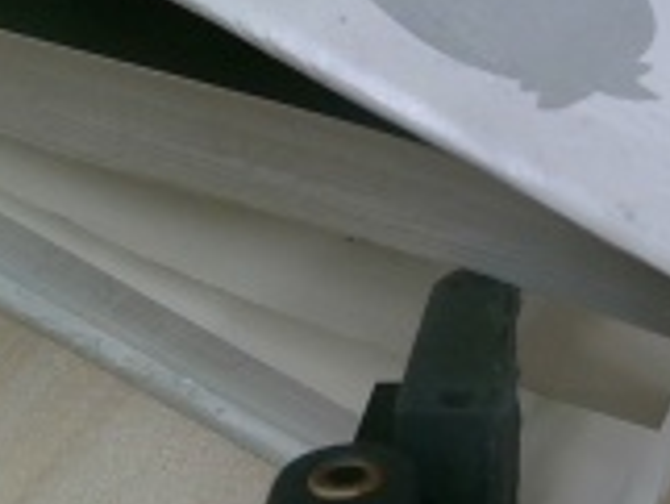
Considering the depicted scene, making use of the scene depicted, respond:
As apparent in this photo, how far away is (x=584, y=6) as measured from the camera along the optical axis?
0.07 meters

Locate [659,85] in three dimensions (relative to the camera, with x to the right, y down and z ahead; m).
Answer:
(0.025, -0.013, 0.066)

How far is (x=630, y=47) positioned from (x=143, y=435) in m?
0.11

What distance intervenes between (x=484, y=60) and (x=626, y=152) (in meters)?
0.01

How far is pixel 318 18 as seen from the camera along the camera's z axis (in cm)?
6.6

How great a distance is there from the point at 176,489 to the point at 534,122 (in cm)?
10.7

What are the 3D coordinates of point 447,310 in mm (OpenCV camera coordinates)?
(11, 5, 85)

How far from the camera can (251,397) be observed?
0.14m

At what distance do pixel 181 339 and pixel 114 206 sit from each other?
0.088 ft

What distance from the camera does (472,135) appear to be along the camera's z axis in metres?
0.06

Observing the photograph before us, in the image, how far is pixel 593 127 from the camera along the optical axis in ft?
0.20

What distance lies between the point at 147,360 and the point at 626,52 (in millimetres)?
101

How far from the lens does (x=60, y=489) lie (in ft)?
0.50

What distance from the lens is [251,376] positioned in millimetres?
139

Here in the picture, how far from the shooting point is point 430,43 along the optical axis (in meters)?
0.07

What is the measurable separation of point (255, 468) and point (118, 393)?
27 millimetres

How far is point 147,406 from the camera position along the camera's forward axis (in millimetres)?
154

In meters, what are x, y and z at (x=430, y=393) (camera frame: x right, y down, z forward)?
(0.008, 0.012, 0.074)
